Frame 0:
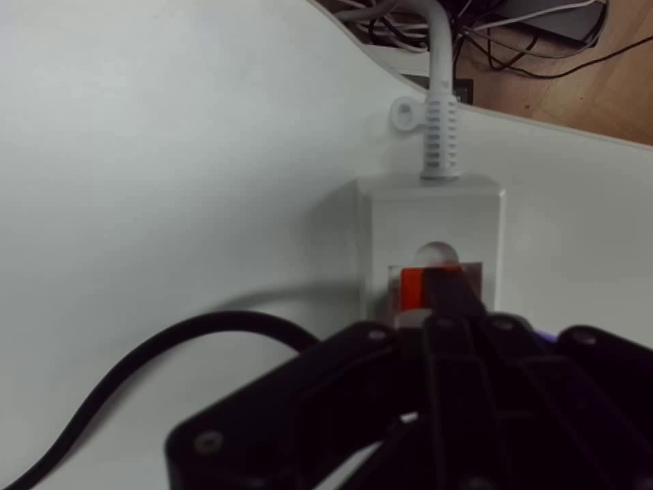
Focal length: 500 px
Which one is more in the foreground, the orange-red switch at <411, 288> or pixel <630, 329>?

The orange-red switch at <411, 288>

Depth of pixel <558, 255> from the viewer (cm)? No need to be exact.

About 22 centimetres

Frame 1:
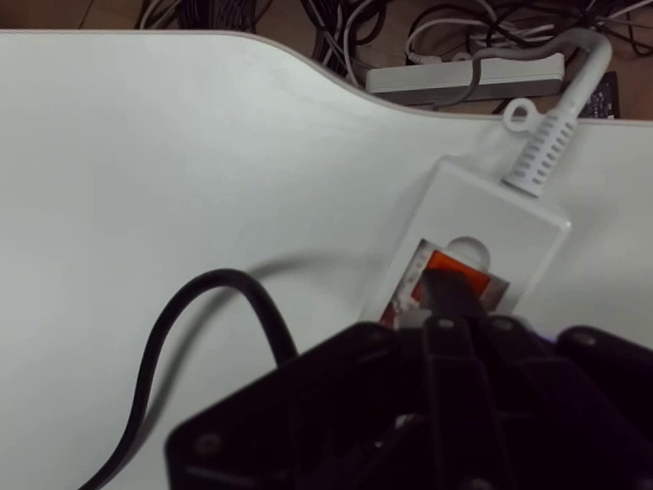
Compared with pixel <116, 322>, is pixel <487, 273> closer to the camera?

Yes

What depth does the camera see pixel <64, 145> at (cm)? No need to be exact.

About 25 centimetres

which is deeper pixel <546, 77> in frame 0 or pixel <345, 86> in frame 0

Pixel <546, 77> in frame 0

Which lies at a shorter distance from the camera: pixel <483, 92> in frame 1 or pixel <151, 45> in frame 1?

Pixel <151, 45> in frame 1

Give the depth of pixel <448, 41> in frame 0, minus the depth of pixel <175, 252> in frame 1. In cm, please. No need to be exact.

-6 centimetres

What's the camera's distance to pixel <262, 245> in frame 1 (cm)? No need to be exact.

About 23 centimetres

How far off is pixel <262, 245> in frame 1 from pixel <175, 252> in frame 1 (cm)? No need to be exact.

About 5 centimetres

